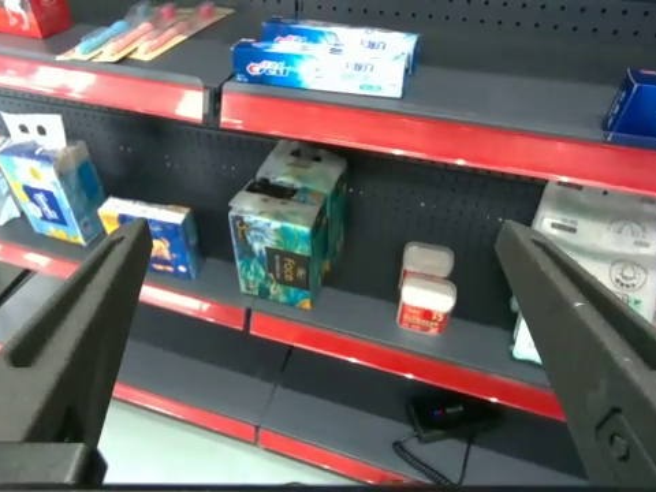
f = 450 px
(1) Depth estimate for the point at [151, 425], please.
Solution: Roughly 996 millimeters from the viewpoint.
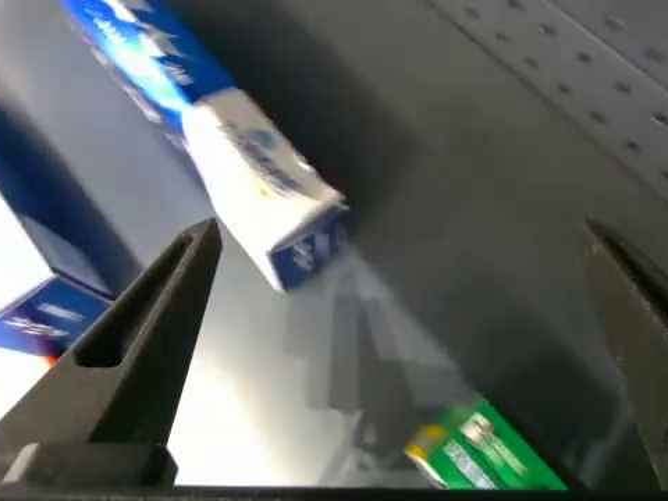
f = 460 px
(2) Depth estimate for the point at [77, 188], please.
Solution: Roughly 262 millimeters from the viewpoint.
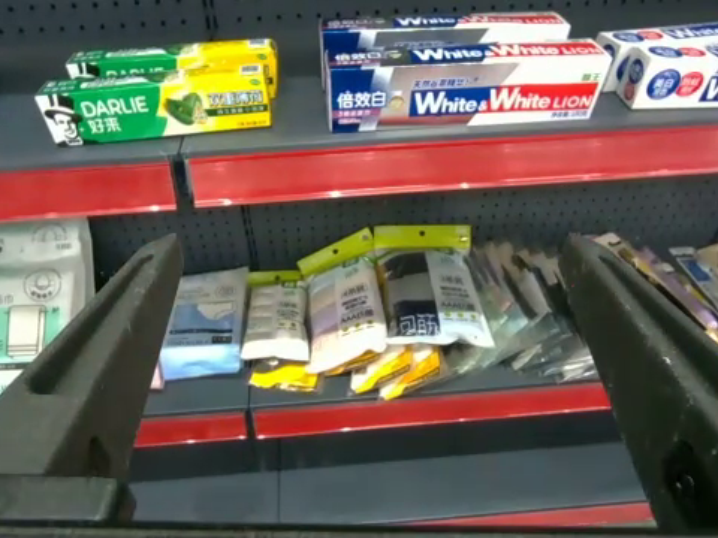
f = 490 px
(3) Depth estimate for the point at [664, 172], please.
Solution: Roughly 455 millimeters from the viewpoint.
